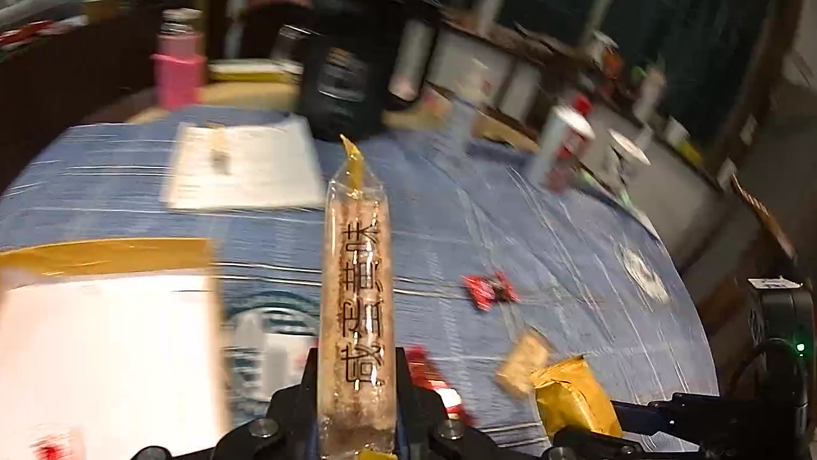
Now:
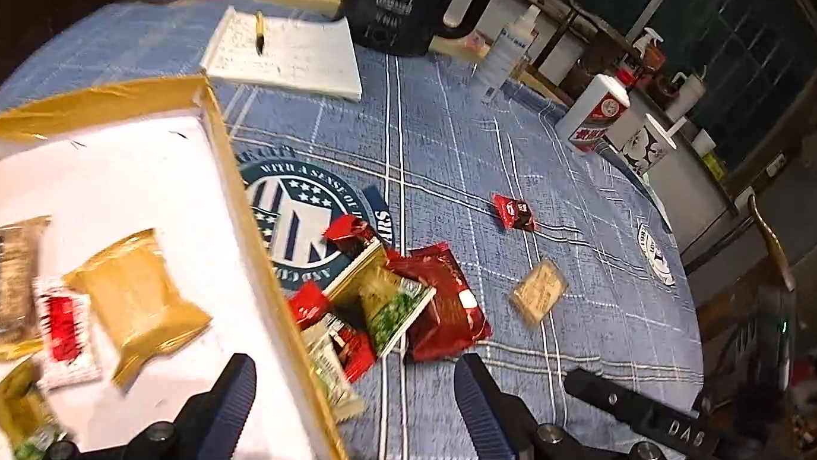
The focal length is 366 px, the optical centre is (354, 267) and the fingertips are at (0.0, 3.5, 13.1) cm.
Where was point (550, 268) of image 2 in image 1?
[533, 337]
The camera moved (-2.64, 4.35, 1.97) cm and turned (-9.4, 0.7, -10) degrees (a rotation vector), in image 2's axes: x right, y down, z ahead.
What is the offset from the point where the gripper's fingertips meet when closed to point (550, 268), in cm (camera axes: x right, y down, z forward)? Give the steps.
In image 1: (533, 337)
Lens distortion: too large to triangulate
Depth by eye ≈ 31.6 cm
Right of the camera ≈ 18.8 cm
Down from the camera ≈ 0.1 cm
Offset = (right, down, depth) - fingertips = (18.8, 0.1, 31.6) - (0.0, 3.5, 13.1) = (18.8, -3.4, 18.5) cm
Between the fingers? no
